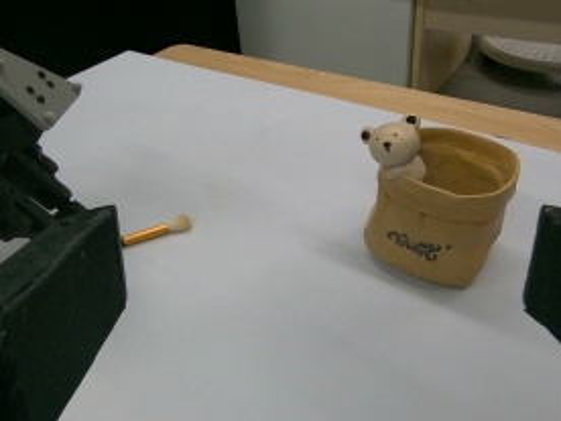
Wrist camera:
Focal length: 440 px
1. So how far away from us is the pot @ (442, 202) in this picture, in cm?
23.7 cm
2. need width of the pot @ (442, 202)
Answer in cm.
7.2 cm
